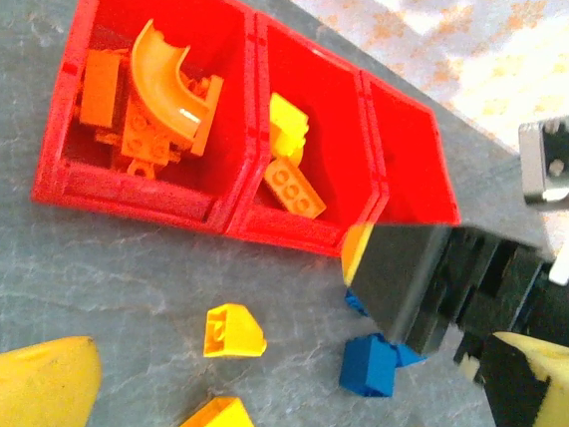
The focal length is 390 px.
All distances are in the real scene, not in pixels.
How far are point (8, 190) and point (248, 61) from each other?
0.593 feet

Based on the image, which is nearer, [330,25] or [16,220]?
[16,220]

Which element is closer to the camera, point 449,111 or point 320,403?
point 320,403

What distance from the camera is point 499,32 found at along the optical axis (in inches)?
22.40

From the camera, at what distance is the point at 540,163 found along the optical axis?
0.176m

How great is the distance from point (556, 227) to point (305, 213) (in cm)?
67.1

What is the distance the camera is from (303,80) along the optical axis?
1.247 ft

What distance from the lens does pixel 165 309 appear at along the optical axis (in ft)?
0.884

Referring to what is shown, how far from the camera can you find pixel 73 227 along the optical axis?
25.2cm

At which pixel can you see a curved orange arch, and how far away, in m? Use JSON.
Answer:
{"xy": [163, 69], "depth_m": 0.267}

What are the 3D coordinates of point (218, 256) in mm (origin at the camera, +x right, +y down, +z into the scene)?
(-52, 34, 308)

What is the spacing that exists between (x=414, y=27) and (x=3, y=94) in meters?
0.523

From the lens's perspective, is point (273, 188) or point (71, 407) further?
point (273, 188)

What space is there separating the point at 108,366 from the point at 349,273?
0.517 feet

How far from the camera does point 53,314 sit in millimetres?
229

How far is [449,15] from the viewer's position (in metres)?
0.547

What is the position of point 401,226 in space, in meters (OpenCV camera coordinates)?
(0.054, 0.006, 0.182)

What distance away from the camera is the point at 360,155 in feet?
1.113
